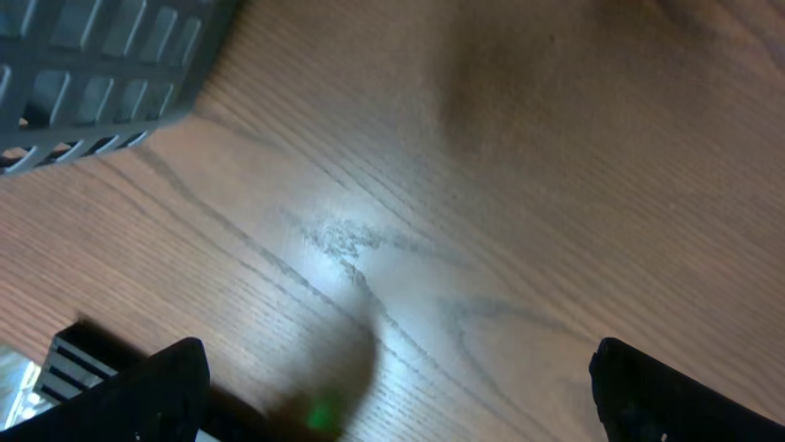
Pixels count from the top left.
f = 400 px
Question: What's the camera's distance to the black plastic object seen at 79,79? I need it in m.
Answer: The depth is 0.154 m.

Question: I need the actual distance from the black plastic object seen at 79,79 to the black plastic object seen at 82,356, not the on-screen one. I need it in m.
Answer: It comes to 0.230 m.

